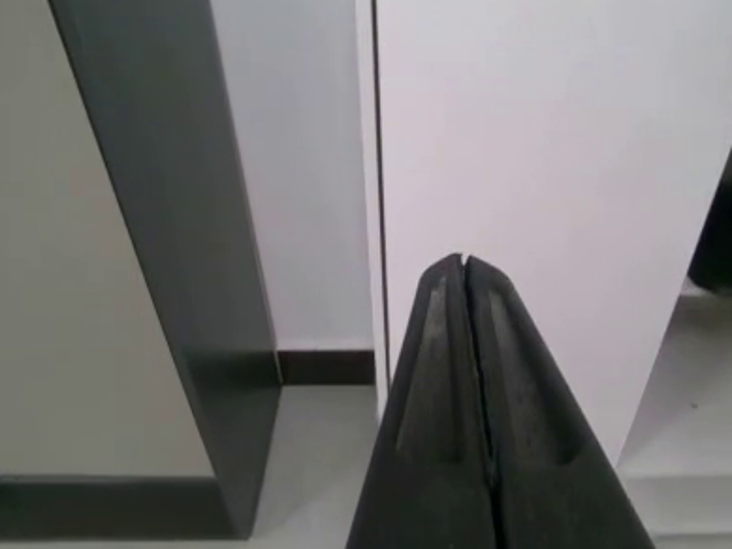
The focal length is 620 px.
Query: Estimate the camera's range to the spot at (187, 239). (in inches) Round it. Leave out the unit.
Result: 23
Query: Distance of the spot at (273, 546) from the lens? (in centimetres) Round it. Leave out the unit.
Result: 79
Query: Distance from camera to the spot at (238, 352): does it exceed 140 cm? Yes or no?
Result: no
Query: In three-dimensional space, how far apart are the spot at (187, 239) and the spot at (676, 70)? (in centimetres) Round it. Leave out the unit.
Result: 42
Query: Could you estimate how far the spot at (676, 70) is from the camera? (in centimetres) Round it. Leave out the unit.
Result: 38
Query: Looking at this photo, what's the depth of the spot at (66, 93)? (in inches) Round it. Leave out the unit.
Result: 16
